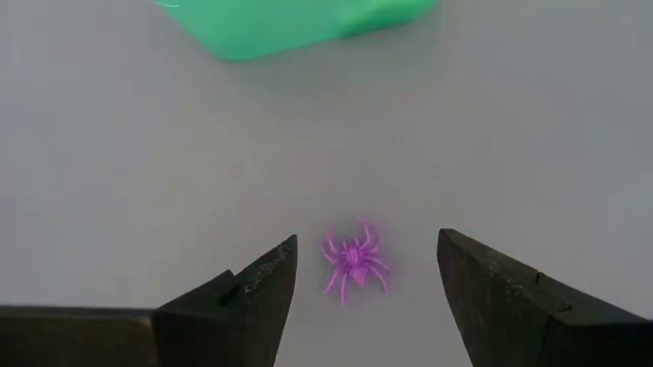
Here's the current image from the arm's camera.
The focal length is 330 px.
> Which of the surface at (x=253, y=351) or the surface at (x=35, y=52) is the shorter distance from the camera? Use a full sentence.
Between the surface at (x=253, y=351) and the surface at (x=35, y=52), the one closer to the camera is the surface at (x=253, y=351).
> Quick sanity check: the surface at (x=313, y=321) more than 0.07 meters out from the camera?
Yep
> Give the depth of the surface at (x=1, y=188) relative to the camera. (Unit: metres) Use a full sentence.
The distance between the lens and the surface at (x=1, y=188) is 0.141 meters.
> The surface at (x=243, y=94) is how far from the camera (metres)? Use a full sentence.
The surface at (x=243, y=94) is at a depth of 0.148 meters.
